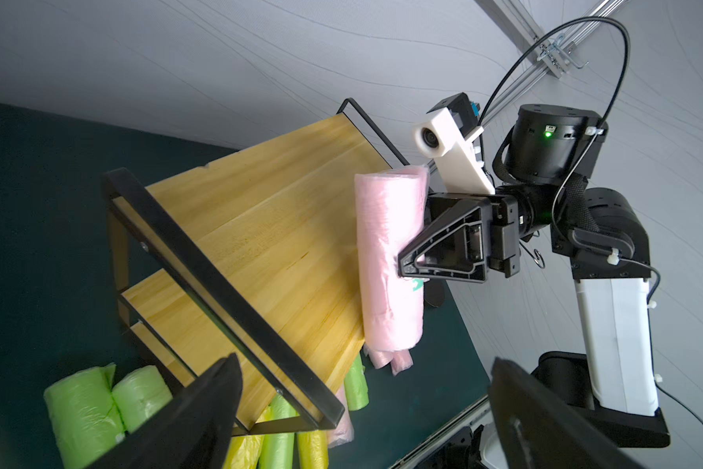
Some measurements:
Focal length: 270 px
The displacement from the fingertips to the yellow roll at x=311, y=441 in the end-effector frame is 8.9 centimetres left, 40.1 centimetres down and 17.2 centimetres forward.
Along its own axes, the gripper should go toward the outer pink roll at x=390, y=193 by 1.8 centimetres right and 1.6 centimetres up.
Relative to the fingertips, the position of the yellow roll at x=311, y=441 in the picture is lower.
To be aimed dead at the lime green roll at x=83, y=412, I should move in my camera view down.
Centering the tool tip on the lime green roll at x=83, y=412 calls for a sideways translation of 33.2 centimetres left.
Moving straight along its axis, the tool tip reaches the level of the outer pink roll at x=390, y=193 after 13.0 centimetres.
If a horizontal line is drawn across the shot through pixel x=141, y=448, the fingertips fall above it.
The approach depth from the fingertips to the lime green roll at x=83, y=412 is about 12.1 centimetres.
